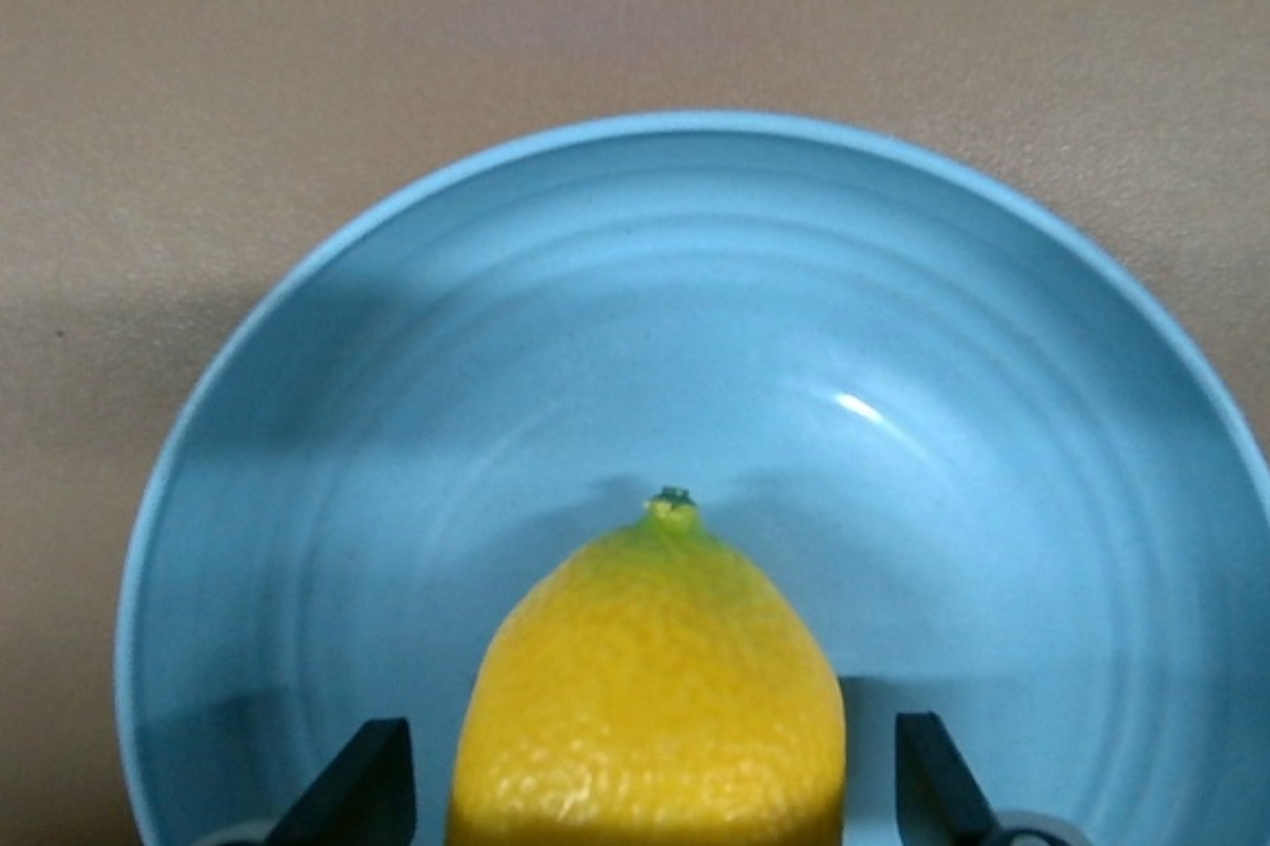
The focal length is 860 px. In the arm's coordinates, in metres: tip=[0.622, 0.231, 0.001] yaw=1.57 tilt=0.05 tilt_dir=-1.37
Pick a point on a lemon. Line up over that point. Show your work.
Lemon: pixel (650, 778)
Going straight down, the gripper lands at: (658, 716)
Gap right in the image ≈ 0.005 m
Gap up in the image ≈ 0.021 m (as if seen from straight overhead; perspective puts the point's pixel below the landing spot)
Image right, in the arm's axes = (cos(yaw), sin(yaw)) = (cos(1.57), sin(1.57)) = (0.001, 1.000)
Image up, in the arm's axes = (-sin(yaw), cos(yaw)) = (-1.000, 0.001)
Move = gap right · image right + gap up · image up = 0.005 · (0.001, 1.000) + 0.021 · (-1.000, 0.001) = (-0.021, 0.005) m
Goal = tip + move = (0.622, 0.231) + (-0.021, 0.005) = (0.601, 0.236) m
Distance to move = √((-0.021)² + 0.005²) = 0.022 m
Lined up before the move (within 0.02 m)? 0.022 ≥ 0.02, so no
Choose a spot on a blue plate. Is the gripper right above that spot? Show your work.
Blue plate: pixel (900, 381)
Going straight down, the gripper lands at: (658, 716)
Gap right in the image ≈ 0.045 m
Gap up in the image ≈ 0.067 m
Image right, in the arm's axes = (cos(yaw), sin(yaw)) = (cos(1.57), sin(1.57)) = (0.001, 1.000)
Image up, in the arm's axes = (-sin(yaw), cos(yaw)) = (-1.000, 0.001)
Move = gap right · image right + gap up · image up = 0.045 · (0.001, 1.000) + 0.067 · (-1.000, 0.001) = (-0.067, 0.045) m
Goal = tip + move = (0.622, 0.231) + (-0.067, 0.045) = (0.555, 0.276) m
Distance to move = √((-0.067)² + 0.045²) = 0.081 m
Lined up (within 0.02 m)? 0.081 ≥ 0.02, so no
